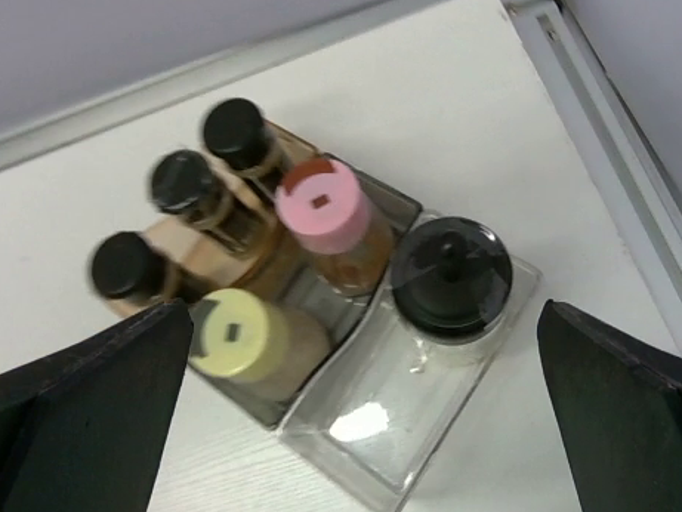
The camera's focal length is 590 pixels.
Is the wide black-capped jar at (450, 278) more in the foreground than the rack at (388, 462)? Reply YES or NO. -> YES
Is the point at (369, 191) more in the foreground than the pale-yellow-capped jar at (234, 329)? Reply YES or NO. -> NO
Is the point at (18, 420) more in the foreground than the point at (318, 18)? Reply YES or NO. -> YES
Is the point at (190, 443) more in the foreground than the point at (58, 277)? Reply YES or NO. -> YES
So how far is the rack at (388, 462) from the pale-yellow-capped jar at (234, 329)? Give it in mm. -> 143 mm
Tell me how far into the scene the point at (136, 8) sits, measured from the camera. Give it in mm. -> 441 mm
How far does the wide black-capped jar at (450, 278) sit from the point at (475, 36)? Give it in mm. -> 260 mm
